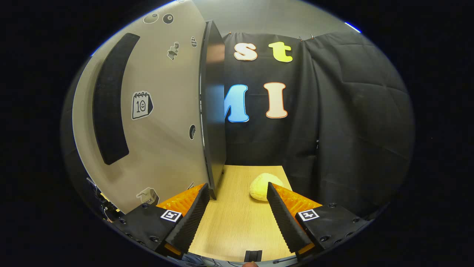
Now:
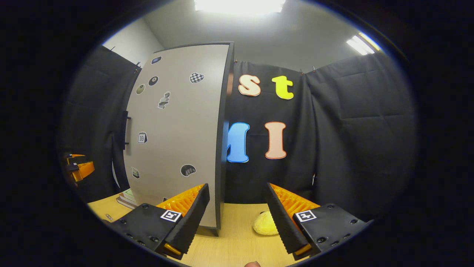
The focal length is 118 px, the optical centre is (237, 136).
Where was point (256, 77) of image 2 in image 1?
[251, 44]
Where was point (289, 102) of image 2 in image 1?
[288, 65]
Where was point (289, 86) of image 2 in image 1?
[287, 51]
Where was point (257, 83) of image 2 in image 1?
[254, 49]
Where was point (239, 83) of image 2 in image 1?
[234, 51]
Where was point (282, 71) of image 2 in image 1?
[279, 38]
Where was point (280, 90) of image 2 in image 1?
[278, 54]
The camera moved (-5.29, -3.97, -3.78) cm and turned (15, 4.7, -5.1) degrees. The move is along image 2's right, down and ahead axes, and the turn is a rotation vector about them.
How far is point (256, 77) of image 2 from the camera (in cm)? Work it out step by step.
In image 1: (251, 44)
Lens distortion: too large to triangulate
Estimated depth ≈ 91.0 cm
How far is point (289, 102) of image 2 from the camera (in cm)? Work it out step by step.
In image 1: (288, 65)
Lens distortion: too large to triangulate
Estimated depth ≈ 88.8 cm
